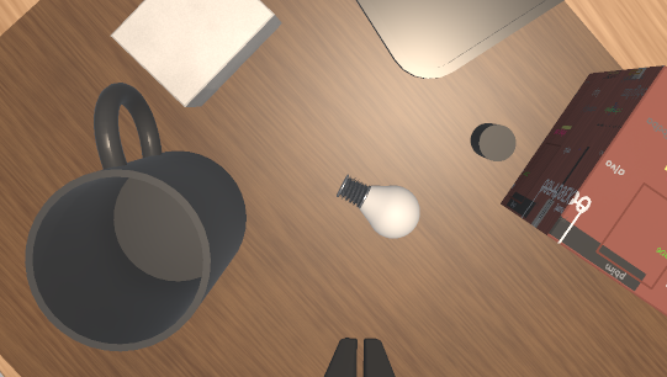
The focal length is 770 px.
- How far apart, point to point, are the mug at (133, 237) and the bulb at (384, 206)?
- around 137 mm
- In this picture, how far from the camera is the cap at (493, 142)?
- around 388 mm
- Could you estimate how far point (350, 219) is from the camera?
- around 422 mm
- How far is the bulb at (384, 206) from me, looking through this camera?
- around 394 mm
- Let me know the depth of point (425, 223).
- around 421 mm
